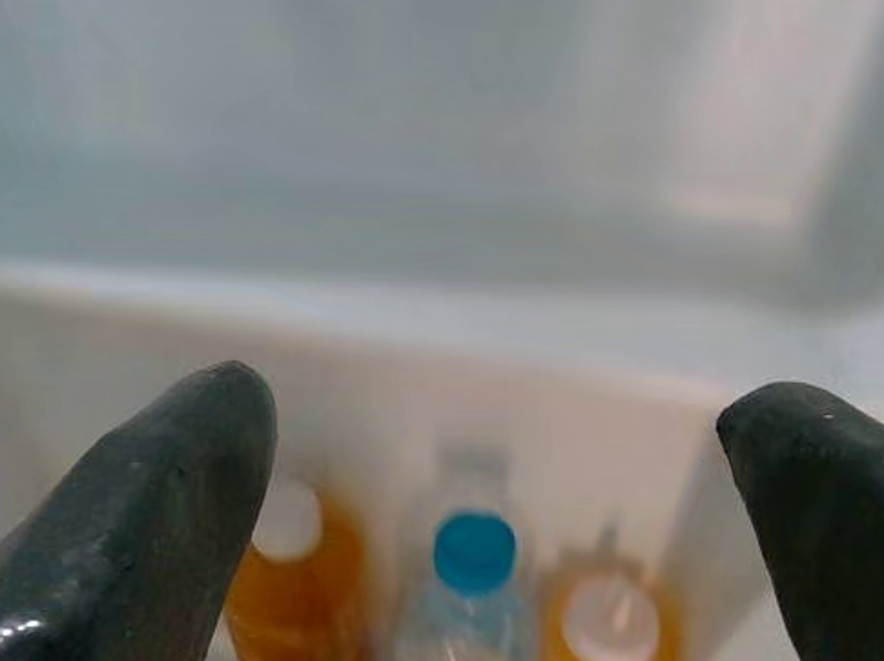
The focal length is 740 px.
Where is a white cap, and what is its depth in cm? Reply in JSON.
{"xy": [611, 625], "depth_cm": 29.0}
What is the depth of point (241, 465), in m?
0.087
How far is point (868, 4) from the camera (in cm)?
14.7
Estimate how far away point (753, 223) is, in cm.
17.8
